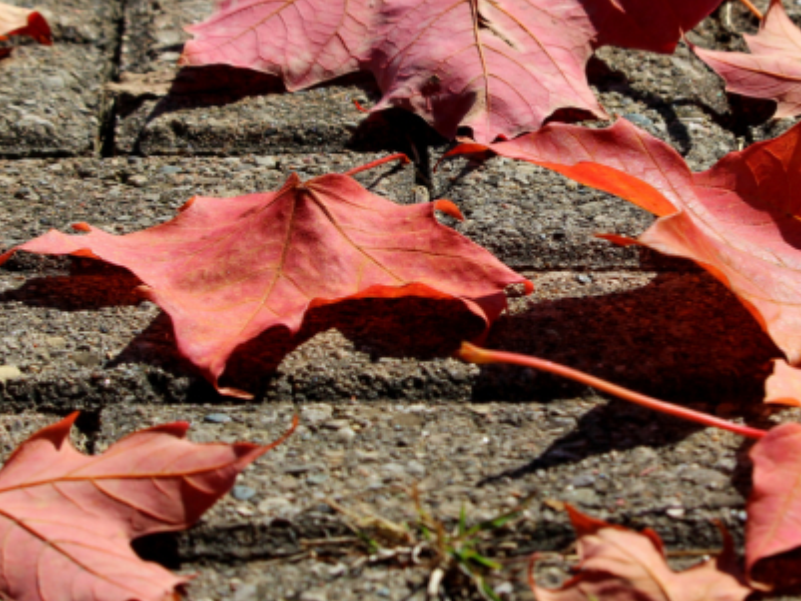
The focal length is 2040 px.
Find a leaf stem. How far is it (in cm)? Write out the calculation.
Position in the image: (600, 384)
Edges: (460, 344), (764, 436)
Span in the image = √((764 - 460)² + (436 - 344)²) = 318 px
Actual span ≈ 6.5 cm
Depth = focal length · actual span / span in the image = 2040 · 6.5 / 318 = 41.7 cm
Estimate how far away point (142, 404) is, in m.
0.464
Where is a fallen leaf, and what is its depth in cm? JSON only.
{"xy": [468, 8], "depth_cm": 53.8}
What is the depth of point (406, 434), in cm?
45.6
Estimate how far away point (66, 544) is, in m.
0.416
